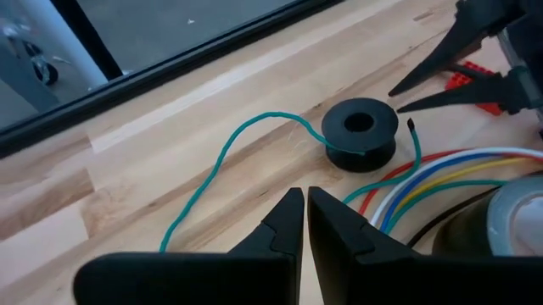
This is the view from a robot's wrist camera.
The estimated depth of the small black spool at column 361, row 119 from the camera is 10 inches.
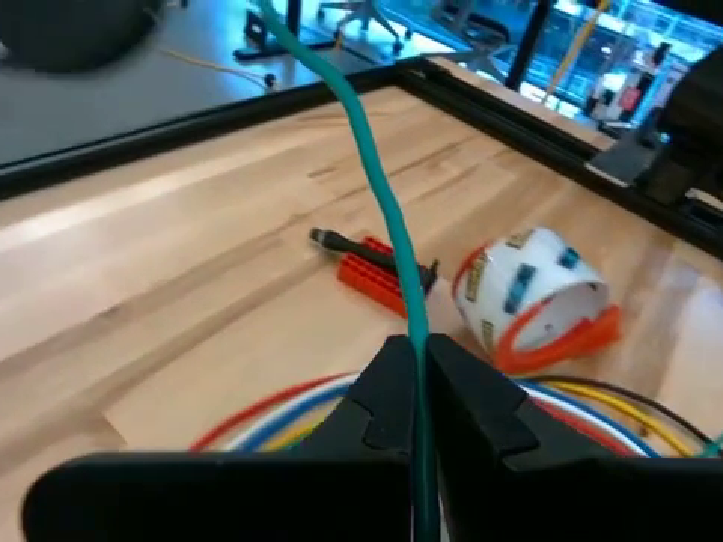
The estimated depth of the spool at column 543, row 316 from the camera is 12 inches.
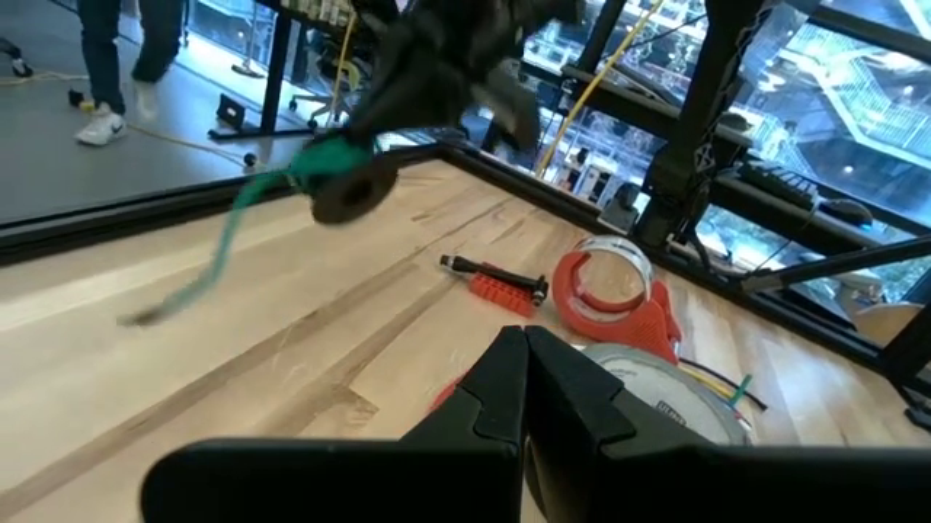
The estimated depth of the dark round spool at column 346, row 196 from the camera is 13 inches.
